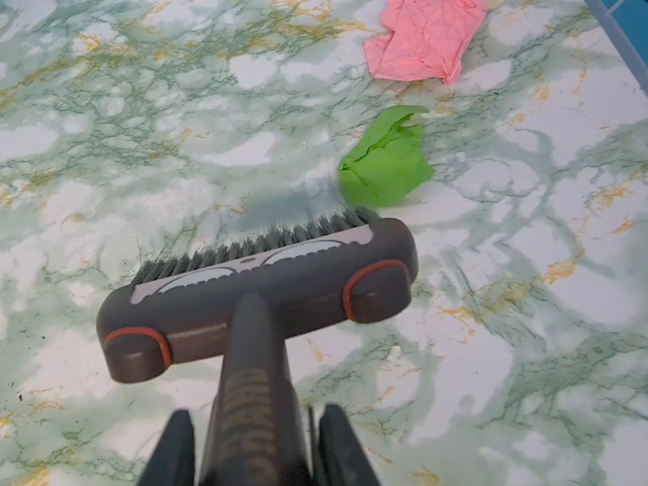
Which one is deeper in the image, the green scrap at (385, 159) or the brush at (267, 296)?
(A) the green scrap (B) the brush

A

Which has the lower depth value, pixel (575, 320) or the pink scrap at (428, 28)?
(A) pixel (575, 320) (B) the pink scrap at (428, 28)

A

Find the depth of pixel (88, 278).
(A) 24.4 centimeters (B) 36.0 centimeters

B

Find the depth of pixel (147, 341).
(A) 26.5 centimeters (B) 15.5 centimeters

B

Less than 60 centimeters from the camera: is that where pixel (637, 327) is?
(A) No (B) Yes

B

